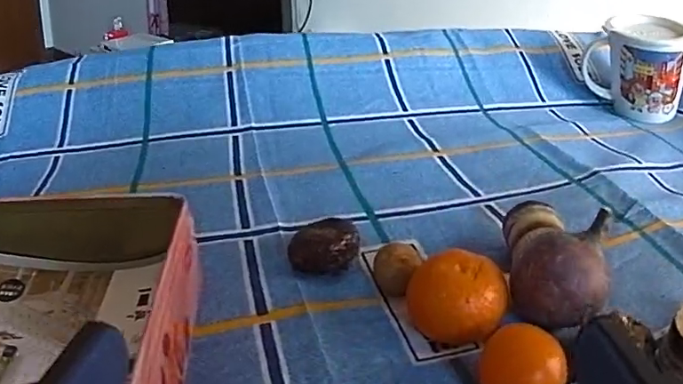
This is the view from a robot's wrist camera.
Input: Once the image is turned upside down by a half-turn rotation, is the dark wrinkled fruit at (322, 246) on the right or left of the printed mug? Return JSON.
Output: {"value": "right"}
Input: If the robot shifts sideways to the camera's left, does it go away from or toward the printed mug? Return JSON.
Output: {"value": "away from"}
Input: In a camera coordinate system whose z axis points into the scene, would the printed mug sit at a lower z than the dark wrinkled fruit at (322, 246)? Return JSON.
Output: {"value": "no"}
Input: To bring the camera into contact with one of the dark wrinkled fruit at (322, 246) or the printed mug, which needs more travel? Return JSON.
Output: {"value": "the printed mug"}
